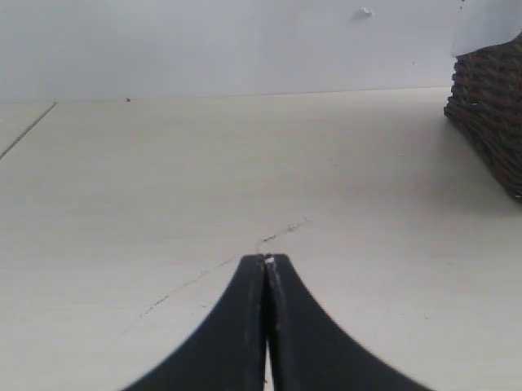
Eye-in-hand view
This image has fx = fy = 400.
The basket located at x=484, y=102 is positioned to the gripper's right.
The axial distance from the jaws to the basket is 34.2 centimeters.
